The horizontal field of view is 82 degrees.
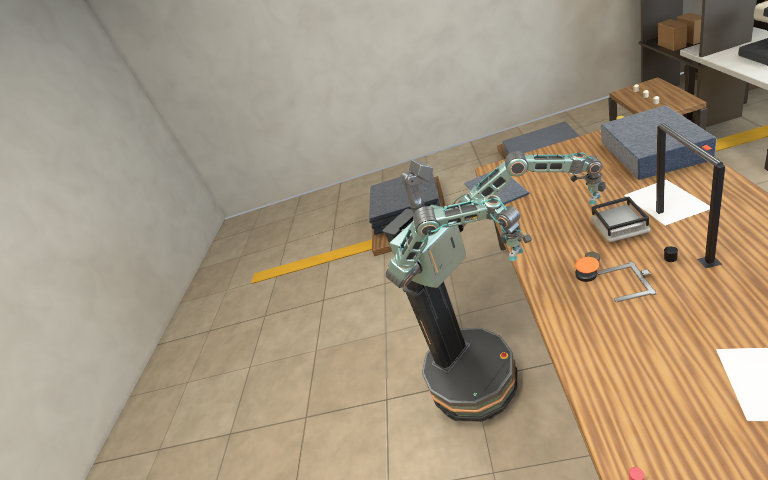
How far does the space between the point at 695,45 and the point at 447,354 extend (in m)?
3.835

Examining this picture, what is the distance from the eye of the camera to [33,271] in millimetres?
3371

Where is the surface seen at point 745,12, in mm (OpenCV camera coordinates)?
(3014, -1897, 3665)

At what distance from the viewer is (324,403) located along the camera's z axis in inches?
123.19

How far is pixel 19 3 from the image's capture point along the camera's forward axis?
12.905 feet

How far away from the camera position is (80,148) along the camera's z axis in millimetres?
4145

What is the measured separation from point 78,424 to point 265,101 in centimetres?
382.8

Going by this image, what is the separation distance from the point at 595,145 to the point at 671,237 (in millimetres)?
1135

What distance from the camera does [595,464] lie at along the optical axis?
155.2cm

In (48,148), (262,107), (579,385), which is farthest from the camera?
(262,107)

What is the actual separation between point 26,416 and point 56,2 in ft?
12.776

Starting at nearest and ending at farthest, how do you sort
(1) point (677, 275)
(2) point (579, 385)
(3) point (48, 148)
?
1. (2) point (579, 385)
2. (1) point (677, 275)
3. (3) point (48, 148)

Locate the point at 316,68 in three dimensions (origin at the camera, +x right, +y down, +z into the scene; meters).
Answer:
(-0.797, -2.026, 5.192)

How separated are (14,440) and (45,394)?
1.140 ft

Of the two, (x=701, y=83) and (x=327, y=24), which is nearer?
(x=701, y=83)

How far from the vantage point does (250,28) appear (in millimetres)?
4938

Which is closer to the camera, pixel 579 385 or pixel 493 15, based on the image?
pixel 579 385

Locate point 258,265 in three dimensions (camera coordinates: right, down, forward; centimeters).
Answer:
(-141.9, 28.8, 496.9)

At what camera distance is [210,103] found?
5.413m

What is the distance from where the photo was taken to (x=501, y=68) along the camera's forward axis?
5.216 metres

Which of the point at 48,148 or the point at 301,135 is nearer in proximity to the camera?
the point at 48,148

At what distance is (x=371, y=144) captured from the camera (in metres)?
5.743

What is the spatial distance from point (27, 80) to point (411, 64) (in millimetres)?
3735
